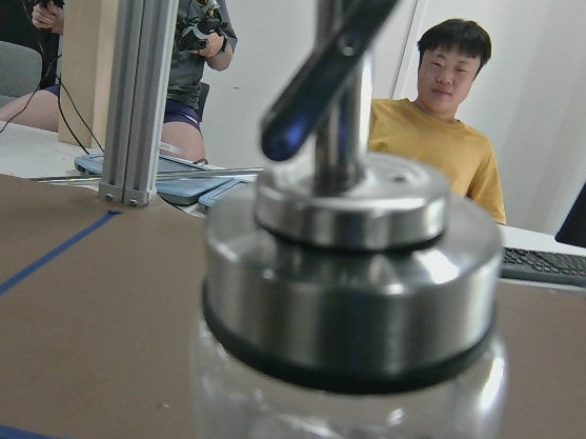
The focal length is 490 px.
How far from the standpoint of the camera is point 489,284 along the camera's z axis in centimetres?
33.9

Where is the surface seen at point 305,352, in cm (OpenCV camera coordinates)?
(0.6, 5.9, 21.8)

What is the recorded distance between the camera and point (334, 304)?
21.1 cm

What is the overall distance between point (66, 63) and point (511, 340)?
1.17 meters

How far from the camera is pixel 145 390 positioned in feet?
1.06

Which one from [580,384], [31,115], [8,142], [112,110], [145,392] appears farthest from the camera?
[31,115]

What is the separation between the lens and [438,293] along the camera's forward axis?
234mm

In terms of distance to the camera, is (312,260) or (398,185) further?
(398,185)

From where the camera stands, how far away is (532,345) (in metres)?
0.49

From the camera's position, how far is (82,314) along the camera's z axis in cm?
39.0

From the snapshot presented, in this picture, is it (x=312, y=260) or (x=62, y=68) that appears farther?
(x=62, y=68)

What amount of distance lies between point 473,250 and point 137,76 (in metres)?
0.43

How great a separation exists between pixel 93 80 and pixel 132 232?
0.80 m

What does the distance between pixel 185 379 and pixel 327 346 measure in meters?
0.17

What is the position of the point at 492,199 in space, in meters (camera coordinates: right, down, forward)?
(0.630, -0.063, 1.548)

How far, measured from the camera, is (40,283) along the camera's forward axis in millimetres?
420

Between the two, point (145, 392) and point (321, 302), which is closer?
point (321, 302)

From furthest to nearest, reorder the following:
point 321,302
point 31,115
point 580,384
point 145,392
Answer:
point 31,115 → point 580,384 → point 145,392 → point 321,302

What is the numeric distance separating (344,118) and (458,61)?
1.32 meters

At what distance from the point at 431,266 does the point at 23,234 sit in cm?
43.6

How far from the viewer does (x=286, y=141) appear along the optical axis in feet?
0.61

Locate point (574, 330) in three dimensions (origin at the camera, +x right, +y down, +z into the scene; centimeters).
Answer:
(31.1, 12.2, 54.5)

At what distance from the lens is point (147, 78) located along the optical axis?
1.855ft
